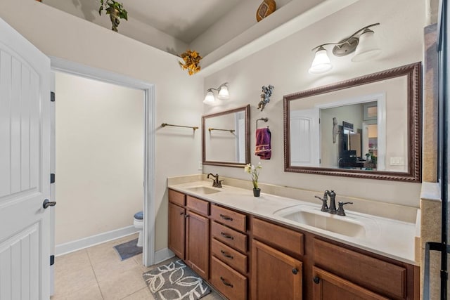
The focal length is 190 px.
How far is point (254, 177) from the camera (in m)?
2.02
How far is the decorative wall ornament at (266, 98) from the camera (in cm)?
200.2
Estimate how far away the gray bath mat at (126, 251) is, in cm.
256.5
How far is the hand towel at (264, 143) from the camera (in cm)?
197.6
